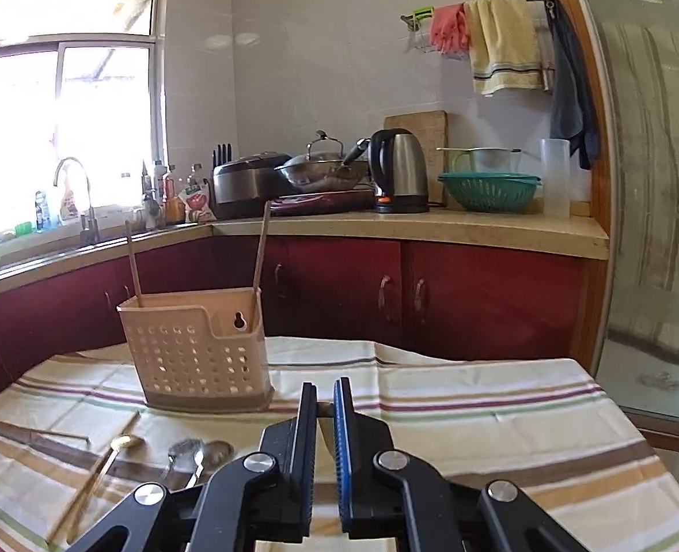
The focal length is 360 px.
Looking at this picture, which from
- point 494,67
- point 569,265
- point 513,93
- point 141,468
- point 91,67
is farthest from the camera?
point 91,67

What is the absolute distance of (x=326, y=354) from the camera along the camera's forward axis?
0.58m

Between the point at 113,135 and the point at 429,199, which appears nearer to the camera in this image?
the point at 429,199

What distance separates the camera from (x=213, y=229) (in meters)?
1.14

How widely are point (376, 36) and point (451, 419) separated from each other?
1420 millimetres

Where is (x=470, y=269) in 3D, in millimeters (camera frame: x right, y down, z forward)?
(255, -15, 657)

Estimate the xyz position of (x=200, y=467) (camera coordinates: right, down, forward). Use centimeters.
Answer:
(-14.1, 19.2, 29.9)

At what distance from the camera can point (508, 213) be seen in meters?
0.89

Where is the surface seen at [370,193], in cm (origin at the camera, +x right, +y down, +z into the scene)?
(10.4, -27.5, 115.2)

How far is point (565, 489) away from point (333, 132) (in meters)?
1.49

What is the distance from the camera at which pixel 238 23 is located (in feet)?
5.43

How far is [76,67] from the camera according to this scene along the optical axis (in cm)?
114.5

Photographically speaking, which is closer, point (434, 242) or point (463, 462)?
point (463, 462)

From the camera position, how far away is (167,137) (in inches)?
60.13

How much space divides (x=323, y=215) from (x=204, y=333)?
2.142ft

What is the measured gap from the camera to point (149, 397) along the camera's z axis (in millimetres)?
414

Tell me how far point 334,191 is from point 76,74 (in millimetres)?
1460

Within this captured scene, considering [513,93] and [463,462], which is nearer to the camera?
[463,462]

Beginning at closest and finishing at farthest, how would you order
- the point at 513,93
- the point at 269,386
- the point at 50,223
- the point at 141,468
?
the point at 141,468 < the point at 269,386 < the point at 513,93 < the point at 50,223

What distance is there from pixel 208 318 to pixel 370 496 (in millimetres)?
345

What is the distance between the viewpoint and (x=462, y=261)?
26.04 inches

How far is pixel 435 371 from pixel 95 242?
135.0cm

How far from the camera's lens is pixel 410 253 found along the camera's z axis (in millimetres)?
724
